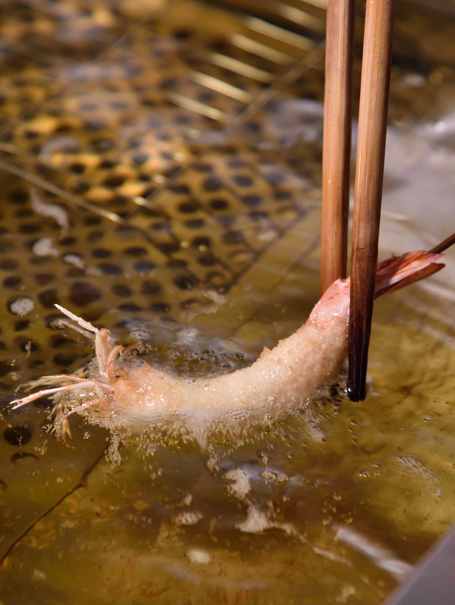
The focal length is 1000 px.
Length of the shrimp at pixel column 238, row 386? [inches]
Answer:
5.6 inches
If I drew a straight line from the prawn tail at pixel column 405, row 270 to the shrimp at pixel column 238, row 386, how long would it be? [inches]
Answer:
2.5 inches
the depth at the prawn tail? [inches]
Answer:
12.0 inches
